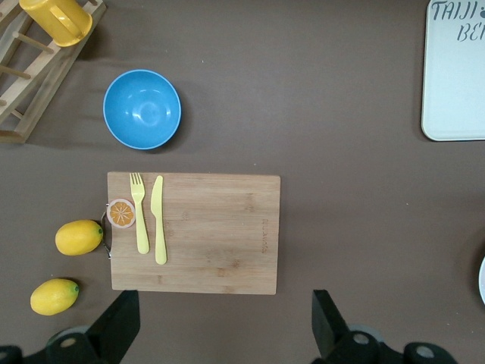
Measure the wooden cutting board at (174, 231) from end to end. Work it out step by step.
Actual size: about 32.1 cm
Opposite edges: (112, 230), (277, 235)
Apparent size = sqrt((277 - 112)^2 + (235 - 230)^2) = 165 px
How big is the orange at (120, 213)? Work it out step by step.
Actual size: about 5.6 cm
Opposite edges: (120, 199), (120, 227)
Apparent size = 227 - 199 = 28 px
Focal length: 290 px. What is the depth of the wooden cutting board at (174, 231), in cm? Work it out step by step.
Depth = focal length * actual size / apparent size = 290 * 32.1 / 165 = 56.4 cm
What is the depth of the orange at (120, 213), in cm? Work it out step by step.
Depth = focal length * actual size / apparent size = 290 * 5.6 / 28 = 58.0 cm
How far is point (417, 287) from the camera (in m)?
0.59
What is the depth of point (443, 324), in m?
0.60
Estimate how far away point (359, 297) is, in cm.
59.5
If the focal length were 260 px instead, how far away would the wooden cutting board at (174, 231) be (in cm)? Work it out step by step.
Depth = focal length * actual size / apparent size = 260 * 32.1 / 165 = 50.6 cm
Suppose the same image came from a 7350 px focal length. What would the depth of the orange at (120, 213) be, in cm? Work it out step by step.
Depth = focal length * actual size / apparent size = 7350 * 5.6 / 28 = 1470.0 cm
